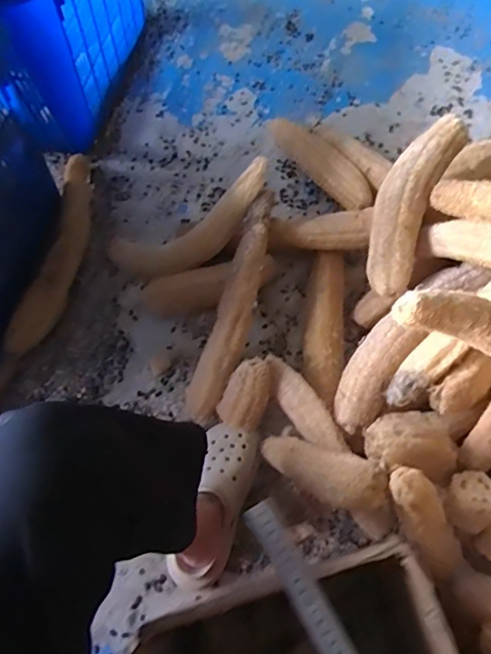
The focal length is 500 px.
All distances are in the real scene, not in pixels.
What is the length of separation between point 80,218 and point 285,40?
2.294 feet

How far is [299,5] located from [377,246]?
84.1 cm

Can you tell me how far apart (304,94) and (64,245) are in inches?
26.23

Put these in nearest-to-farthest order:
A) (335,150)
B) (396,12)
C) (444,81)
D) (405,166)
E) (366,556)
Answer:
(366,556) → (405,166) → (335,150) → (444,81) → (396,12)

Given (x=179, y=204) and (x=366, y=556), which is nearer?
(x=366, y=556)

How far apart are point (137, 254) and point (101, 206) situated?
0.499 ft

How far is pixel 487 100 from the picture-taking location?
1152mm

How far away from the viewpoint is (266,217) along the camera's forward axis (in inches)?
34.37

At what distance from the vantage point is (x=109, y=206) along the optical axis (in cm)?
106.1

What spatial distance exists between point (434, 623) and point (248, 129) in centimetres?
101.8

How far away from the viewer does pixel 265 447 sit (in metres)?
0.797

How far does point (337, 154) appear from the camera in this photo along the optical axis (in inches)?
39.92

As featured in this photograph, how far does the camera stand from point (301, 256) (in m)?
1.001

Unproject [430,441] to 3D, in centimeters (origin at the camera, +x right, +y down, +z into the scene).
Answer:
(23.2, 14.4, 62.8)

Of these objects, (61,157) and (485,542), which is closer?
(485,542)

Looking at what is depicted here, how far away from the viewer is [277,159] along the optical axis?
110.3 centimetres

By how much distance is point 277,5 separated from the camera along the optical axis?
51.20 inches

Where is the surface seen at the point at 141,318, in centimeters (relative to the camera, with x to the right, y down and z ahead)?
(-19.9, -1.6, 95.8)

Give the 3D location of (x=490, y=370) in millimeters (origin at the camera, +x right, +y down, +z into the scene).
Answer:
(369, 65, 752)

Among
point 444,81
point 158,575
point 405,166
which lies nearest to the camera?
point 158,575

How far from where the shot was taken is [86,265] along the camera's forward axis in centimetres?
98.2

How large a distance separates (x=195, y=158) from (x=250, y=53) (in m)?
0.347

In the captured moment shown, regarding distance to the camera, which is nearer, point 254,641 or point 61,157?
point 254,641
